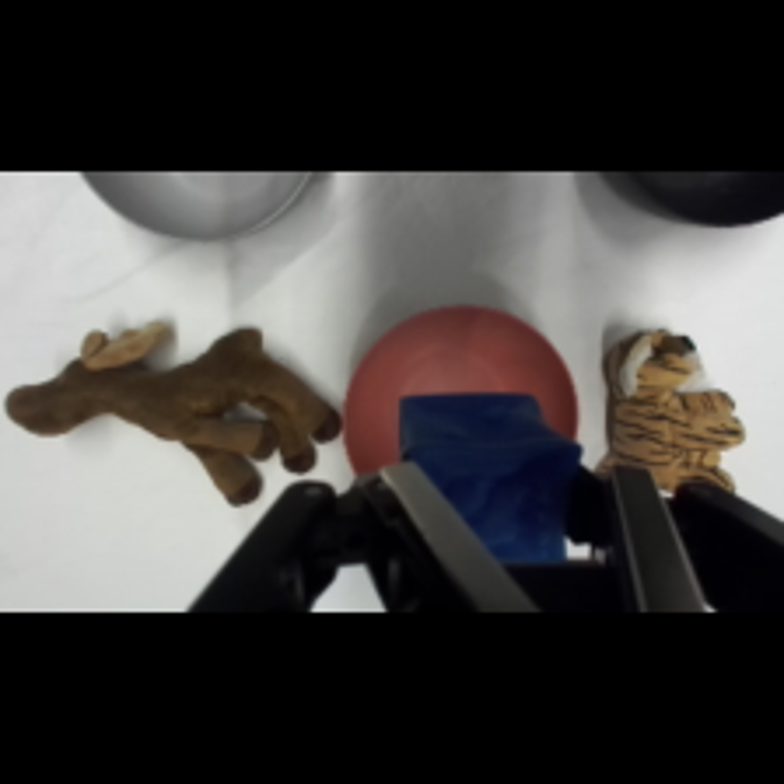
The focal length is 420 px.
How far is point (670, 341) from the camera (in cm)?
32.5
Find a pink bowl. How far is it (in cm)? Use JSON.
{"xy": [453, 372], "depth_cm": 36.2}
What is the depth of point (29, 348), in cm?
36.0
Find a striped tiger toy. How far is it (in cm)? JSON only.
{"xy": [666, 414], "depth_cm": 32.3}
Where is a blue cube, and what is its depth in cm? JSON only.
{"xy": [488, 470], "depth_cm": 12.2}
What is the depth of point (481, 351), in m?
0.35
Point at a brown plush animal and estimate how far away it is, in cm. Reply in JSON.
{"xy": [183, 397], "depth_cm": 31.2}
